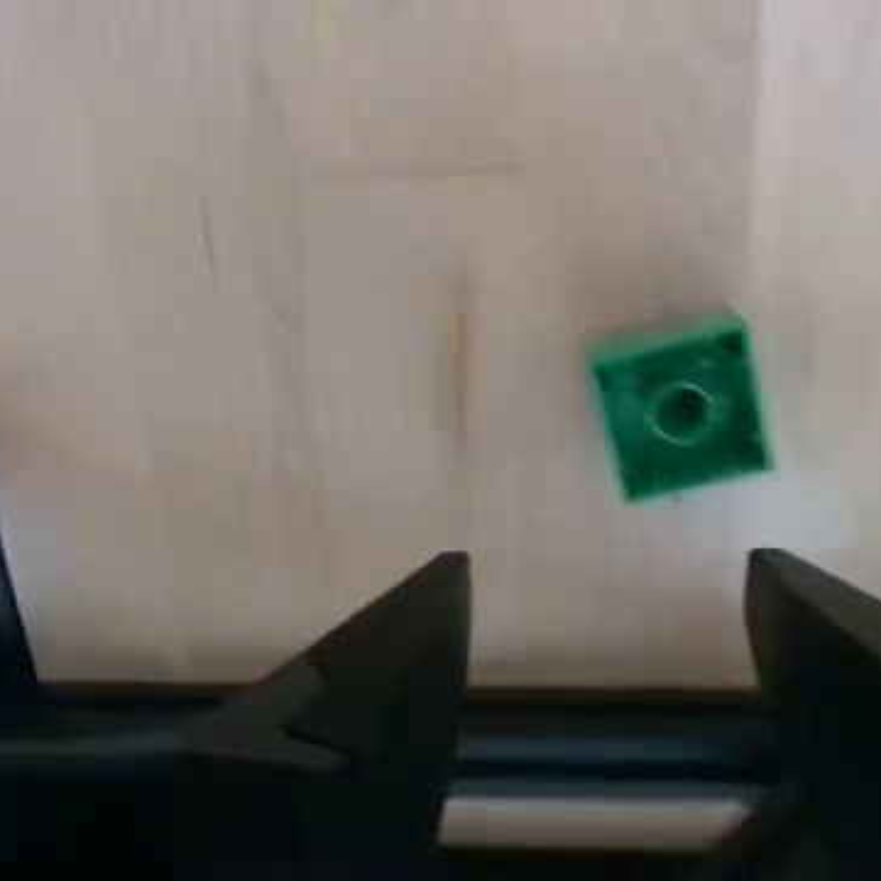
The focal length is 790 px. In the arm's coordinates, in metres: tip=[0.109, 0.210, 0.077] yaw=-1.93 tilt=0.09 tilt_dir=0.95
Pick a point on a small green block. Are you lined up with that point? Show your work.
Small green block: pixel (681, 409)
Going straight down, the gripper lands at: (606, 453)
Error right in the picture ≈ 0.015 m
Error up in the picture ≈ 0.009 m
Picture right, in the arm's axes = (cos(yaw), sin(yaw)) = (cos(-1.93), sin(-1.93)) = (-0.352, -0.936)
Picture up, in the arm's axes = (-sin(yaw), cos(yaw)) = (0.936, -0.352)
Move = error right * picture right + error up * picture up = 0.015 * (-0.352, -0.936) + 0.009 * (0.936, -0.352) = (0.003, -0.017) m
Target = tip + move = (0.109, 0.210) + (0.003, -0.017) = (0.112, 0.193) m
Length of the move = sqrt(0.003^2 + (-0.017)^2) = 0.017 m
Lined up (within 0.02 m)? 0.017 < 0.02, so yes
